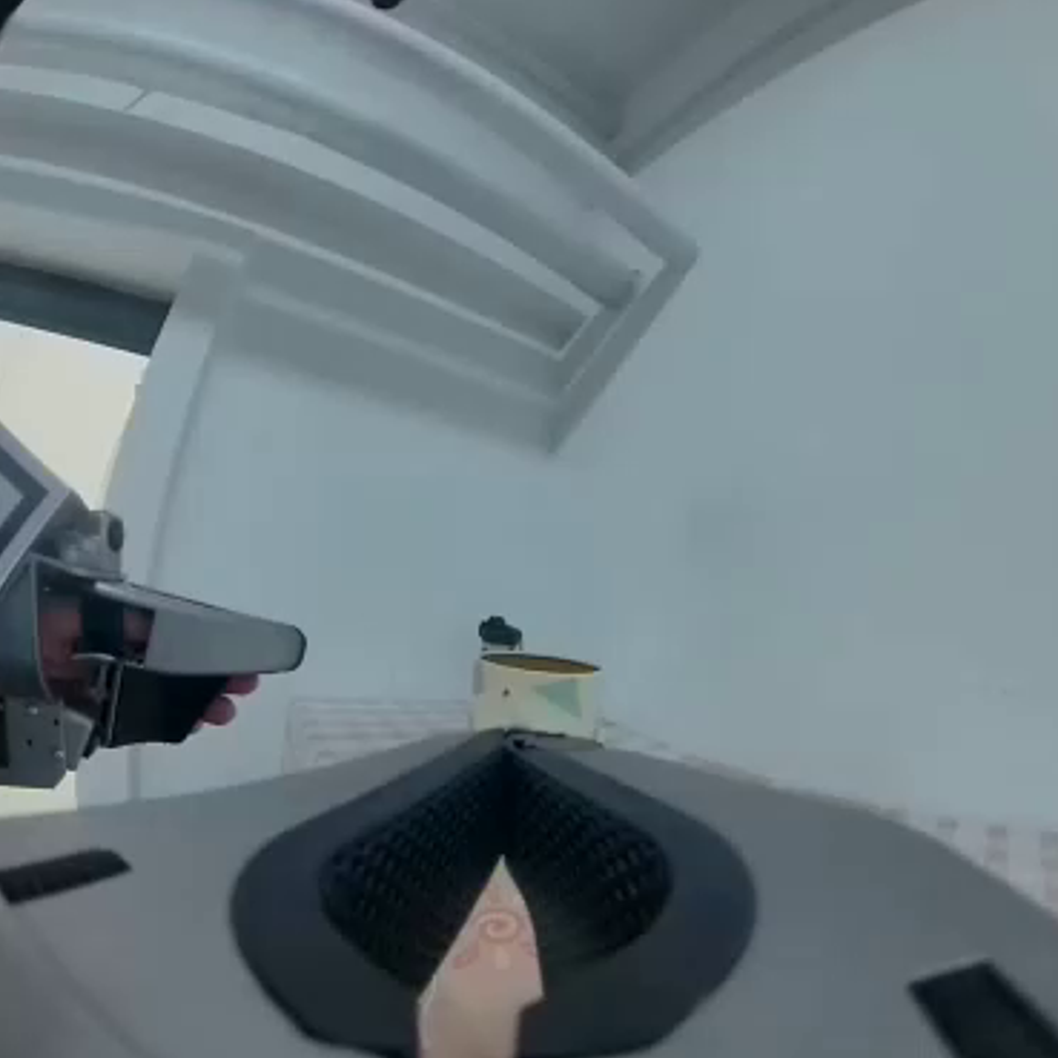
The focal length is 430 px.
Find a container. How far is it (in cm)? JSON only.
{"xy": [534, 692], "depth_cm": 49.7}
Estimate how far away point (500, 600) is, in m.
1.152
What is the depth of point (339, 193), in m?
0.881
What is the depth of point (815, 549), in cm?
63.2
